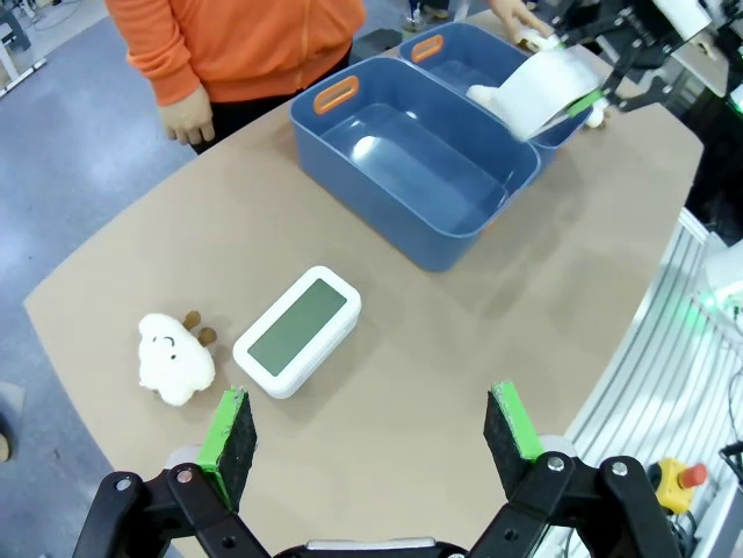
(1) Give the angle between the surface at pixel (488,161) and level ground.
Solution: 87 degrees
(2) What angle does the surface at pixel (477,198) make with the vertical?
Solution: 89 degrees
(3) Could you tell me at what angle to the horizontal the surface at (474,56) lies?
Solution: 83 degrees
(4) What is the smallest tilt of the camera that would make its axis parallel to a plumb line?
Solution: 27 degrees
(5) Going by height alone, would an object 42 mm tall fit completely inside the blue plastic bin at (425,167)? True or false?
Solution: true
